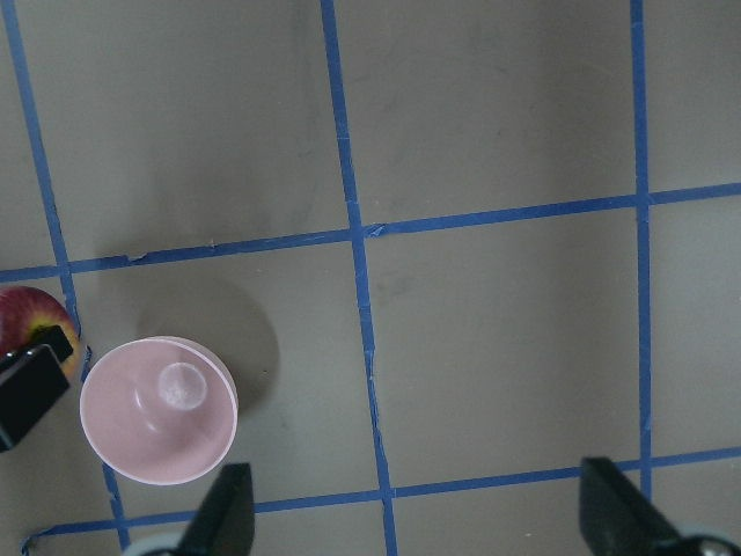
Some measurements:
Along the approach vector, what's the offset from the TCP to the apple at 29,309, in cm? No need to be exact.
20 cm
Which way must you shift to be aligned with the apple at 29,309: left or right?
left
